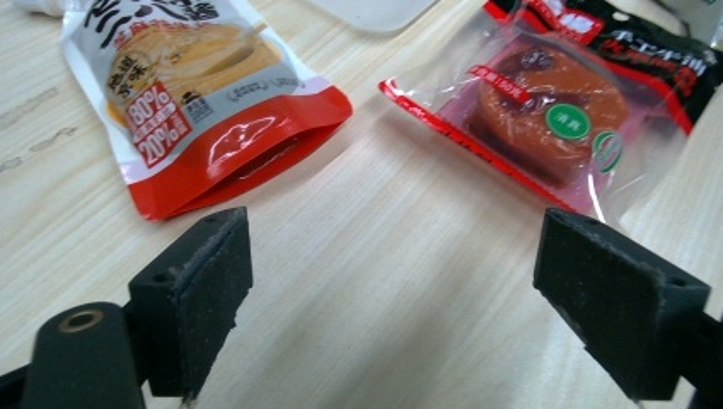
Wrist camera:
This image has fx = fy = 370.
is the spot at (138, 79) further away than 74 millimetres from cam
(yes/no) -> yes
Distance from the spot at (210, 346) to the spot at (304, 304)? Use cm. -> 5.6 centimetres
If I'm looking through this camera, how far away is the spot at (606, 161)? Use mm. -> 150 millimetres
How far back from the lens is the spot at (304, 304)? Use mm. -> 129 millimetres
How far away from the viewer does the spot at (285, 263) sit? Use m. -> 0.135 metres
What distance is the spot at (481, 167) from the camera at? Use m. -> 0.160 metres
